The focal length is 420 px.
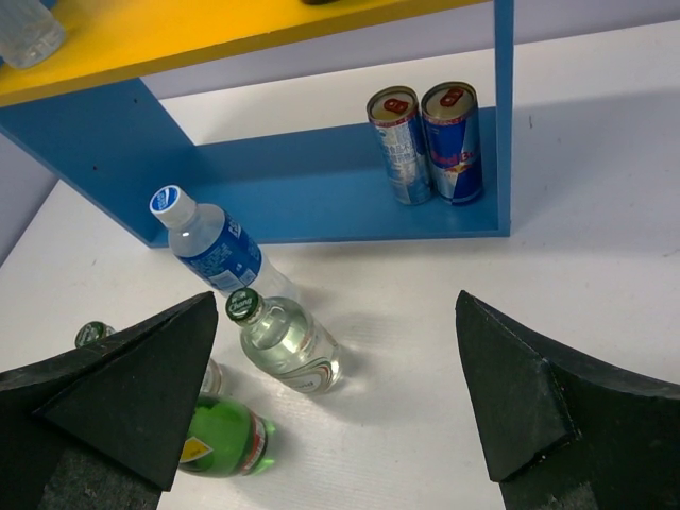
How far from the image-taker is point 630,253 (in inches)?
16.05

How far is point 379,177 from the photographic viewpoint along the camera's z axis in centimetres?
54.7

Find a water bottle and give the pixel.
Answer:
(213, 250)

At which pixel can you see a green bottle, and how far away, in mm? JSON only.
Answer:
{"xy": [217, 441], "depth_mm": 344}

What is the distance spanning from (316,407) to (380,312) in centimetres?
11.9

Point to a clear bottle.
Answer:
[281,339]

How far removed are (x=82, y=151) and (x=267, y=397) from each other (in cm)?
37.9

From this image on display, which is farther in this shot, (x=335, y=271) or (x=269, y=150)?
(x=269, y=150)

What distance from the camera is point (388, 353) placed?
1.411ft

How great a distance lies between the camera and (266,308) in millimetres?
319

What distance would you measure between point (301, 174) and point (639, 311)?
1.414ft

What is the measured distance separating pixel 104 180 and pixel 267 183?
0.212 m

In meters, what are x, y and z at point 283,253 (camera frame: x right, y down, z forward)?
(-0.085, 0.001, 0.543)

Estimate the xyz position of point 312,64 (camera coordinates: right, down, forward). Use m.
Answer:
(-0.062, -0.327, 0.721)

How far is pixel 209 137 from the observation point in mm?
723

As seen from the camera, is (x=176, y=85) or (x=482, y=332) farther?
(x=176, y=85)

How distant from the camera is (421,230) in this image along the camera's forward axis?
48.6 cm

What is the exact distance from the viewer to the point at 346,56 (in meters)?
0.696

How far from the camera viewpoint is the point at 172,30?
1.135 ft

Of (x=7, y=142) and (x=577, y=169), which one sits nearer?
(x=577, y=169)
